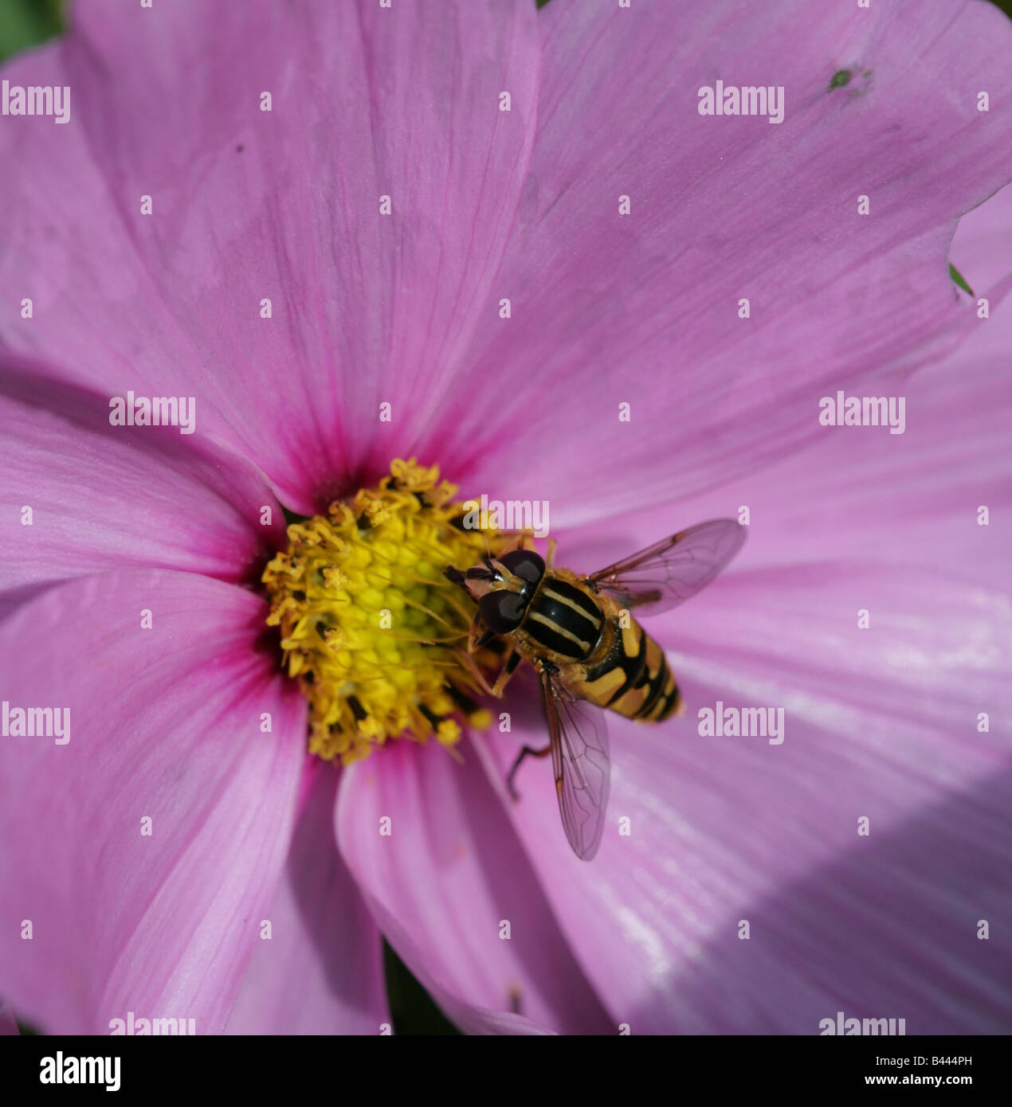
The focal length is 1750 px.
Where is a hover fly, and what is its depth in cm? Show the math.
Pixel: (588, 649)
Edges: (515, 795), (678, 533)
Size in pixels = √((678 − 515)² + (795 − 533)²) = 309 px
Actual size ≈ 1.4 cm
Distance = focal length × actual size ÷ size in pixels = 1750 × 1.4 ÷ 309 = 7.9 cm
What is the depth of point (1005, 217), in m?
0.081
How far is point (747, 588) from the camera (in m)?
0.085
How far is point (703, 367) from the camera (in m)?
0.078
